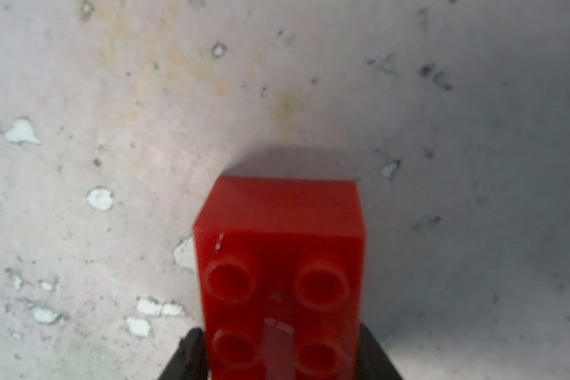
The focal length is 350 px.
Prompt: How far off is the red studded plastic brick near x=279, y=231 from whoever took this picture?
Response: The red studded plastic brick near x=279, y=231 has a depth from the camera of 6.2 cm.

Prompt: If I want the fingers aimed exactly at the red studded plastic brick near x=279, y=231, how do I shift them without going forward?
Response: In the wrist camera view, aligning the jaws with the red studded plastic brick near x=279, y=231 takes a move of 0.2 cm right and 4.6 cm up.

